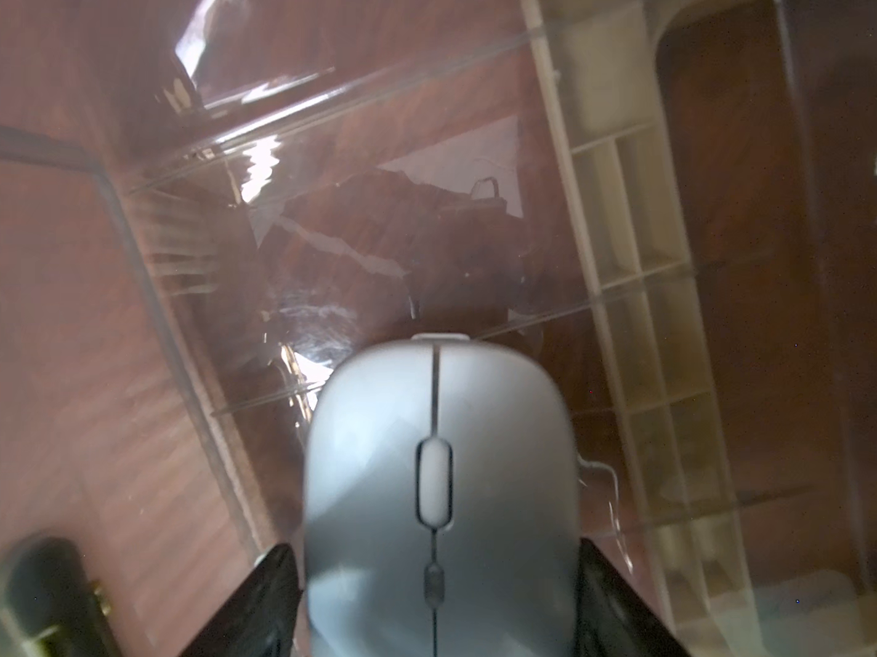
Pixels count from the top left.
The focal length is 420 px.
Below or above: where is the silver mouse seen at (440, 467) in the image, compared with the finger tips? above
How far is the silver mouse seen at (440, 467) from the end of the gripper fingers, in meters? 0.035 m
